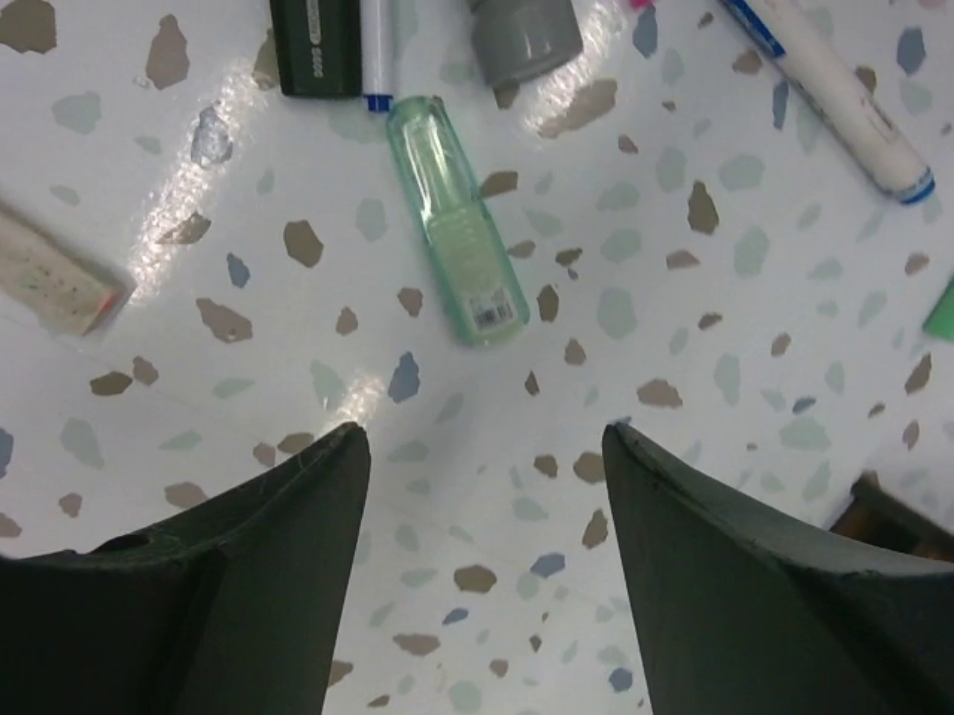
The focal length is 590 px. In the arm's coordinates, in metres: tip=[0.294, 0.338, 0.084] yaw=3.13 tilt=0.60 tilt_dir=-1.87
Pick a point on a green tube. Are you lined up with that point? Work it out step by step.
Green tube: at (455, 224)
Spot straight below the gripper: (446, 353)
Offset right in the image: about 0.002 m
Offset up in the image: about 0.048 m
Image right, in the arm's axes = (cos(yaw), sin(yaw)) = (cos(3.13), sin(3.13)) = (-1.000, 0.012)
Image up, in the arm's axes = (-sin(yaw), cos(yaw)) = (-0.012, -1.000)
Move = offset right * image right + offset up * image up = 0.002 * (-1.000, 0.012) + 0.048 * (-0.012, -1.000) = (-0.003, -0.048) m
Target = tip + move = (0.294, 0.338) + (-0.003, -0.048) = (0.291, 0.290) m
Length of the move = sqrt((-0.003)^2 + (-0.048)^2) = 0.048 m
Lined up (within 0.02 m)? 0.048 >= 0.02, so no
